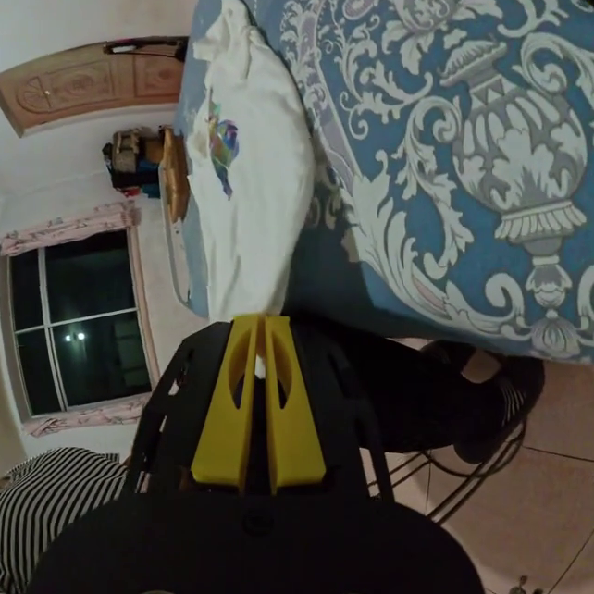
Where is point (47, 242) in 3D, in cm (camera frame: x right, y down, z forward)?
(-386.7, -99.4, 283.2)

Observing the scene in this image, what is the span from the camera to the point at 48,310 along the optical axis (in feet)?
9.72

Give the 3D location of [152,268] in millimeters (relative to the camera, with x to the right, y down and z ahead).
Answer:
(-2186, -473, 3539)

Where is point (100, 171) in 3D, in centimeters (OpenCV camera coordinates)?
(-307.9, -215.5, 317.4)

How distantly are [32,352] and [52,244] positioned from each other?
1.86 meters

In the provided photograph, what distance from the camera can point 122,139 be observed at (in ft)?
8.64

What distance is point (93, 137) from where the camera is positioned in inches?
99.72

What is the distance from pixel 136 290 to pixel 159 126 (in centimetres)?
249.2

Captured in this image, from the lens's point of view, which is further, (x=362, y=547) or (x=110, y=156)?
(x=110, y=156)

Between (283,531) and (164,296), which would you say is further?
(164,296)

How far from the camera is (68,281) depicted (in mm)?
3165

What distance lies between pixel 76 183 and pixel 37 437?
13.770ft

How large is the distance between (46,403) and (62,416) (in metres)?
0.59

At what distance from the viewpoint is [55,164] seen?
2.56 meters

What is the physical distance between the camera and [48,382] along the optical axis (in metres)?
2.83

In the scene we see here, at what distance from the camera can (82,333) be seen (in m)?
3.22

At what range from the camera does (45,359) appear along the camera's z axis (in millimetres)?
2856

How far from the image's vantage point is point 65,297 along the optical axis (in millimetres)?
3120

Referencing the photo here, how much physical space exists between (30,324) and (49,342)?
487 mm

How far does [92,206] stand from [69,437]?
3739 millimetres

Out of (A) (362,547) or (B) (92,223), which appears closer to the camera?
(A) (362,547)
